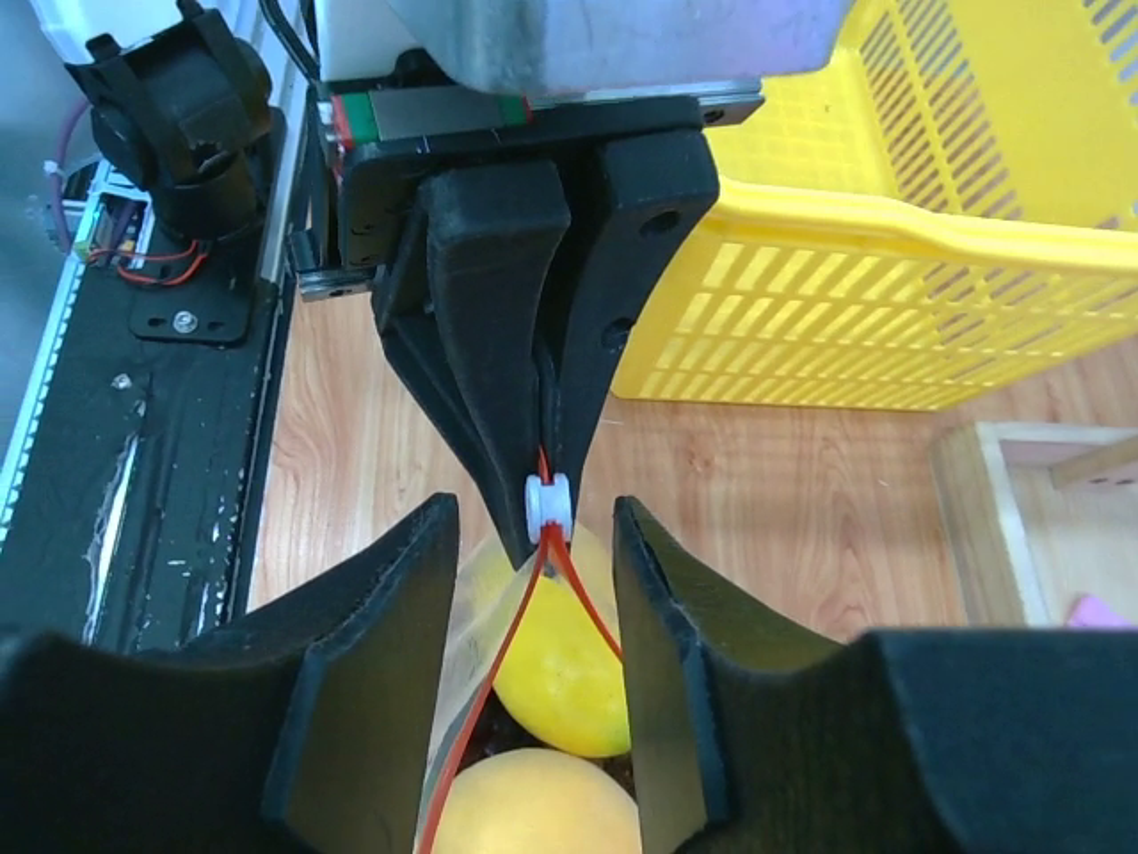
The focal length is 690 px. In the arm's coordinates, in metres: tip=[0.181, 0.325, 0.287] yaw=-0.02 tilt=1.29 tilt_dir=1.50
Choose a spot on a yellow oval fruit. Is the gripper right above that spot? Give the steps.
Yellow oval fruit: pixel (559, 684)
Spot straight below the gripper: (527, 524)
Offset right in the picture ≈ 0.036 m
Offset up in the picture ≈ -0.025 m
Picture right, in the arm's axes = (cos(yaw), sin(yaw)) = (cos(-0.02), sin(-0.02)) = (1.000, -0.020)
Picture up, in the arm's axes = (-sin(yaw), cos(yaw)) = (0.020, 1.000)
Move = offset right · picture right + offset up · picture up = 0.036 · (1.000, -0.020) + (-0.025) · (0.020, 1.000) = (0.035, -0.026) m
New position = tip + move = (0.181, 0.325) + (0.035, -0.026) = (0.216, 0.299) m
Length of the move = √(0.035² + (-0.026)²) = 0.044 m
Lined up (within 0.02 m)? 0.044 ≥ 0.02, so no
